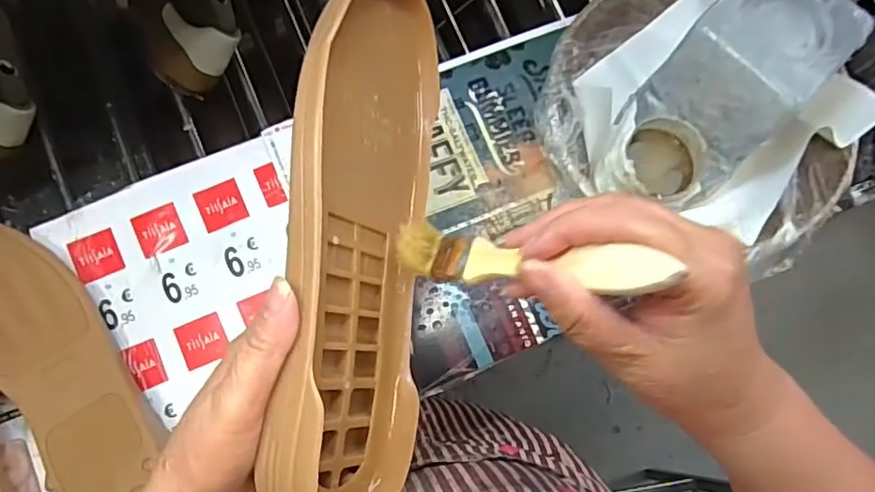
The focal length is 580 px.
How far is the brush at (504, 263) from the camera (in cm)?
25.4
